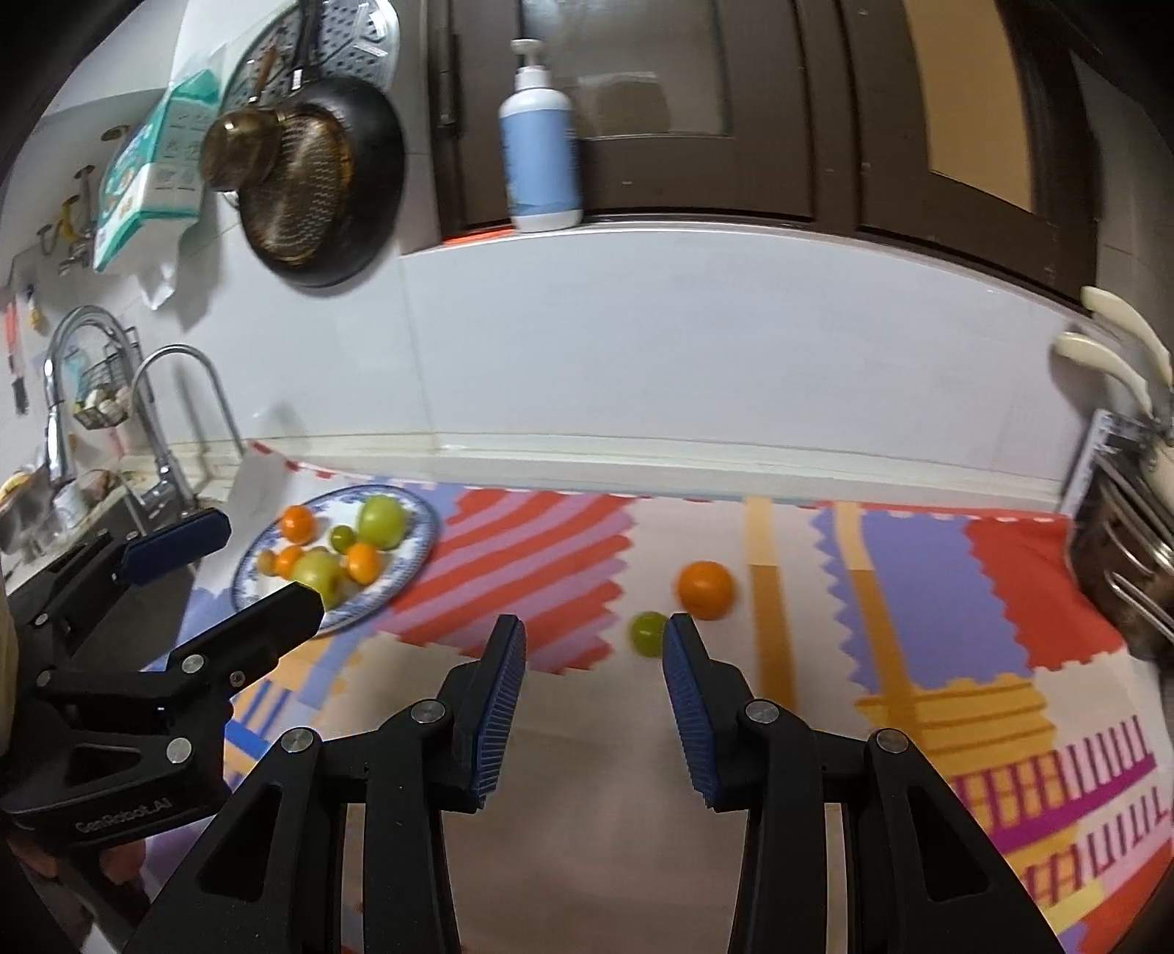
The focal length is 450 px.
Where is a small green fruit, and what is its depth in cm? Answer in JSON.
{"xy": [648, 633], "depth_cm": 27.3}
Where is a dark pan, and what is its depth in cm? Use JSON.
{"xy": [322, 191], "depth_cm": 26.8}
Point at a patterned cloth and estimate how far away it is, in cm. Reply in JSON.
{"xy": [917, 588], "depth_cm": 30.0}
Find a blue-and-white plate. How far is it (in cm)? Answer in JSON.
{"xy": [423, 547], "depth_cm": 37.0}
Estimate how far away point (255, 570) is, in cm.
35.5
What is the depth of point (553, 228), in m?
0.324
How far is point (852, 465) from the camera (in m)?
0.369
